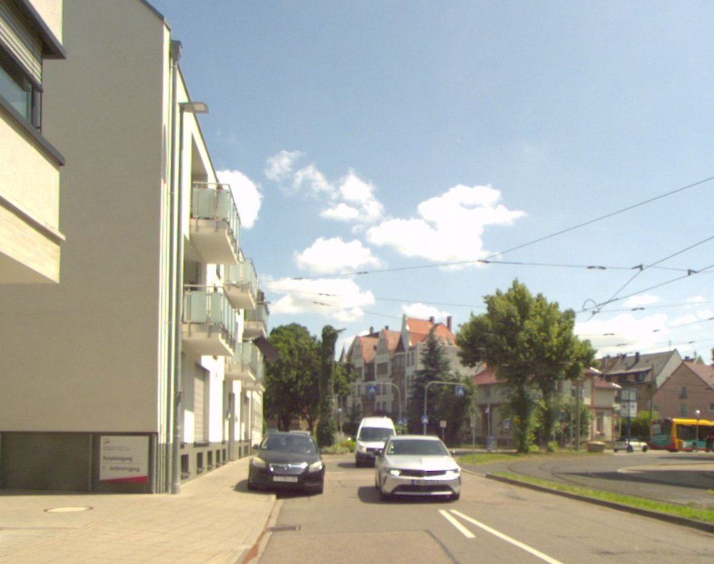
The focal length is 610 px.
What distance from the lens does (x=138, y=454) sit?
13.1 m

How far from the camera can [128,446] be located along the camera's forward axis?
13.3 meters

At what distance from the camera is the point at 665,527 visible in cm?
823

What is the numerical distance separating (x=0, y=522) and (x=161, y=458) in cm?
411

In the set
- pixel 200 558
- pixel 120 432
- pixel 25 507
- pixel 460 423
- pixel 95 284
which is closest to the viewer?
pixel 200 558

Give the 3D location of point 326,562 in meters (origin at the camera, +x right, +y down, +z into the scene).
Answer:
(-0.41, 3.49, 7.15)

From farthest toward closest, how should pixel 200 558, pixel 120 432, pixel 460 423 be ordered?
pixel 460 423
pixel 120 432
pixel 200 558

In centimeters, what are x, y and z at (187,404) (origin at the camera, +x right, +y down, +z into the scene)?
(-457, 332, 1645)

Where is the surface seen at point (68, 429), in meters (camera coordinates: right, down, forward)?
(-6.48, 3.35, 13.80)

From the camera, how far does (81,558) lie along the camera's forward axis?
22.5 feet

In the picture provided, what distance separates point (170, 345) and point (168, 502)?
352cm

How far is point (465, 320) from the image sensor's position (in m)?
41.4

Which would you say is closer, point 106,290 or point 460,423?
point 106,290

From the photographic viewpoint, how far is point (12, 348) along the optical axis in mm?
14748

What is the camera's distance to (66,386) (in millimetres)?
14066

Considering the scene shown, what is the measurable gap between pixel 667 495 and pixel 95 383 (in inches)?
484

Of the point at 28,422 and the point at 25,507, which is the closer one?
the point at 25,507

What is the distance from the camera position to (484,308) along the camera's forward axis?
40985mm

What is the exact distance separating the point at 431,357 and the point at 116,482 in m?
62.2

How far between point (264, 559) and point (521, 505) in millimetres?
5239

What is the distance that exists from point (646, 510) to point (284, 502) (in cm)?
791

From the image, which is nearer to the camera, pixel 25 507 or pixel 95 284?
pixel 25 507

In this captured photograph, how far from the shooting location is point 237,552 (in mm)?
8077
